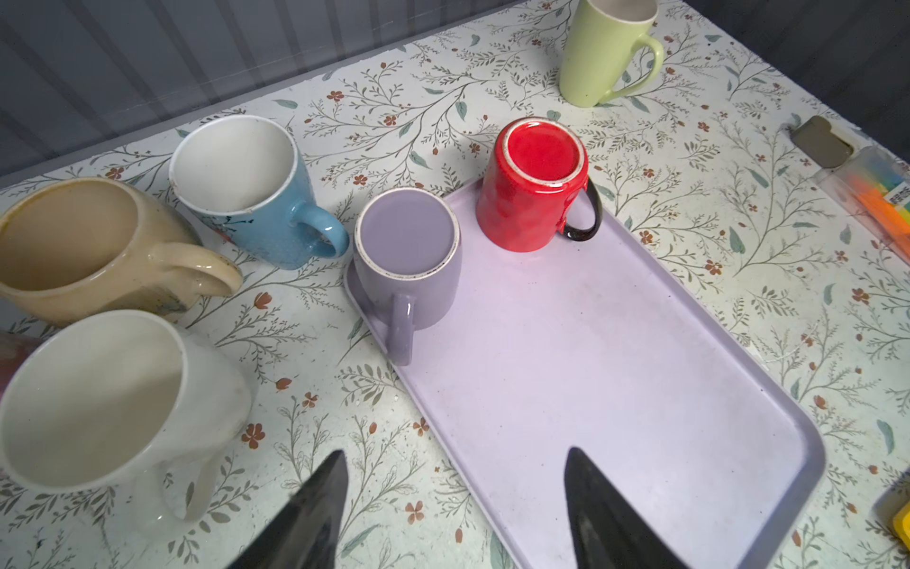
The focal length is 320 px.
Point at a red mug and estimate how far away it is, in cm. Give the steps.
Pixel: (535, 178)
Endpoints: (480, 194), (587, 172)
Span in pixels = √((587 − 480)² + (194 − 172)²) = 109 px
Actual span ≈ 9.3 cm
Depth = focal length × actual span / span in pixels = 320 × 9.3 / 109 = 27.3 cm
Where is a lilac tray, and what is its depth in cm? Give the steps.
Pixel: (576, 350)
Endpoints: (479, 504), (694, 297)
Span in pixels = √((694 − 479)² + (504 − 297)²) = 298 px
Actual span ≈ 26.9 cm
Depth = focal length × actual span / span in pixels = 320 × 26.9 / 298 = 28.9 cm
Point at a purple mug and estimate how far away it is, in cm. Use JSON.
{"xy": [405, 230], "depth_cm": 22.8}
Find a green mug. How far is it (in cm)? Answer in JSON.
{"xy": [611, 24], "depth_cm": 32.8}
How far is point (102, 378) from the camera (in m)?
0.190
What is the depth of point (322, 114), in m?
0.379
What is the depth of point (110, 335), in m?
0.180
